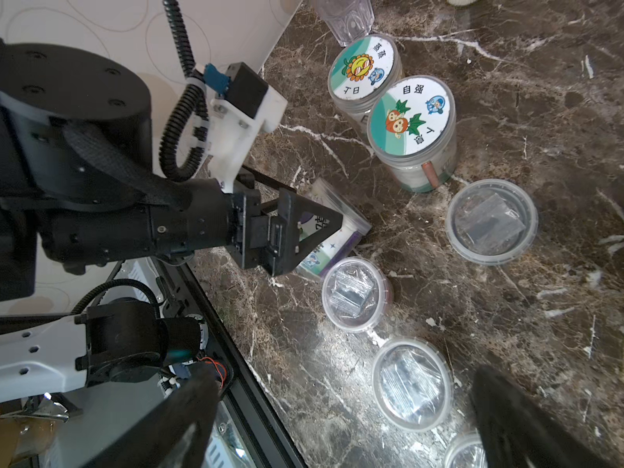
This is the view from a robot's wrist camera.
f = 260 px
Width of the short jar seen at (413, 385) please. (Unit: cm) About 6.7 cm.
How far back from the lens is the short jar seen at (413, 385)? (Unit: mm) About 223 mm.
